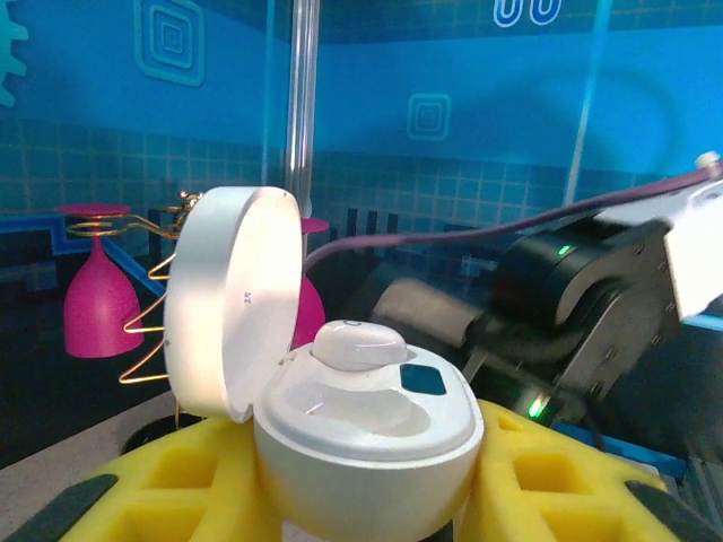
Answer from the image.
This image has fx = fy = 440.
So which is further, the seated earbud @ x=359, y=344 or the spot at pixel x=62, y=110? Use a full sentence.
Of the two, the seated earbud @ x=359, y=344 and the spot at pixel x=62, y=110, the farther is the spot at pixel x=62, y=110.
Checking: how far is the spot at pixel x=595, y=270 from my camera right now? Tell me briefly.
The spot at pixel x=595, y=270 sits 196mm from the camera.
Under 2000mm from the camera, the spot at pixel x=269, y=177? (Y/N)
Y
